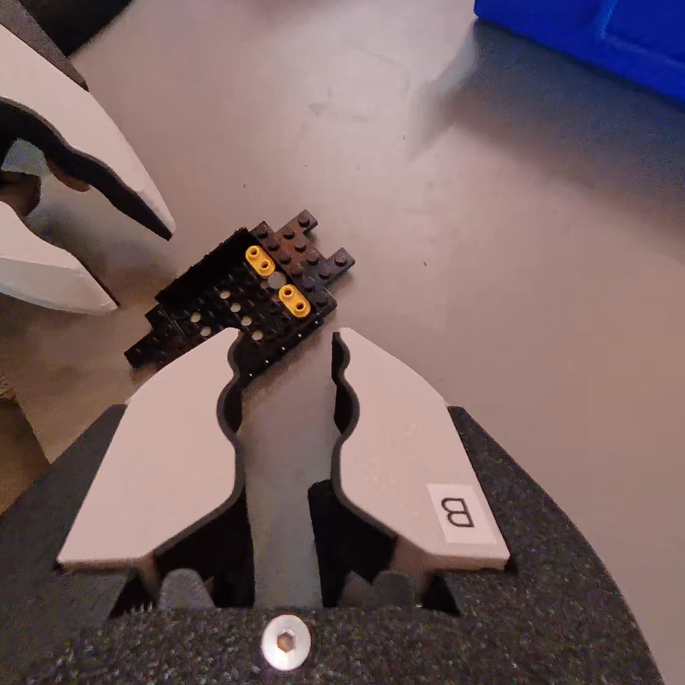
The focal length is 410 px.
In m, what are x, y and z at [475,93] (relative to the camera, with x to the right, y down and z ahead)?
(0.055, -0.107, 0.190)

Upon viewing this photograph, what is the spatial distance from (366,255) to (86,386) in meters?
0.131

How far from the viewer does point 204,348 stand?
0.110 metres

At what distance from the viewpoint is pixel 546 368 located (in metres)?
0.154

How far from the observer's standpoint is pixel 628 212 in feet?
0.556

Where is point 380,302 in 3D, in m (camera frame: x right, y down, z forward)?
(0.013, -0.015, 0.166)

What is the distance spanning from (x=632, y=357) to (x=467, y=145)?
0.104 meters

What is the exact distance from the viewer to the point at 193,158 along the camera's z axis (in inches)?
7.57

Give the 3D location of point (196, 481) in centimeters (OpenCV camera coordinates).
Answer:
(-2.7, 2.6, 7.1)

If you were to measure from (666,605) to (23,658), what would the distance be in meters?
0.166

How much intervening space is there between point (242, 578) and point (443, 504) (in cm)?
10.1

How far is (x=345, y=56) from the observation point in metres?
0.202

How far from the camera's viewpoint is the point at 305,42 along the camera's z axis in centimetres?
20.7

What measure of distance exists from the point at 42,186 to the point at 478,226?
210 mm

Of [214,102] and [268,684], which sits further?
[214,102]

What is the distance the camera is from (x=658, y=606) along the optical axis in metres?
0.132

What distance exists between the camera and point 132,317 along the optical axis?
171 mm

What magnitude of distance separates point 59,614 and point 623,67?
0.786 ft

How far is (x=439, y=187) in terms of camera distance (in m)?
0.178
